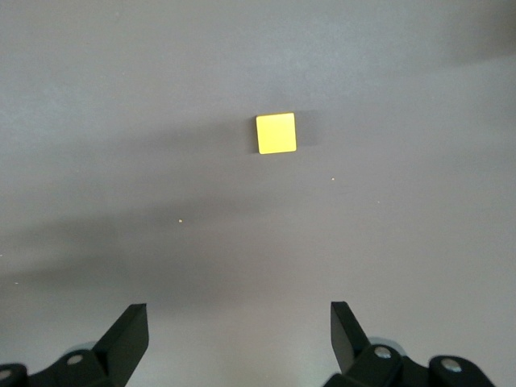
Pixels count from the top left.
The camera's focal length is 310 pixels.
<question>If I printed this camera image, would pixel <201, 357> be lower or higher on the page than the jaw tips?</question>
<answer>In the camera image, pixel <201, 357> appears lower than the jaw tips.</answer>
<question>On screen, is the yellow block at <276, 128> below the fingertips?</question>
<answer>No.</answer>
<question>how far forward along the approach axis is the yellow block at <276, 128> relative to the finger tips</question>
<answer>10.1in along the approach axis.</answer>
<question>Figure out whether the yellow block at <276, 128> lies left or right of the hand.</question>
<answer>Should be right.</answer>
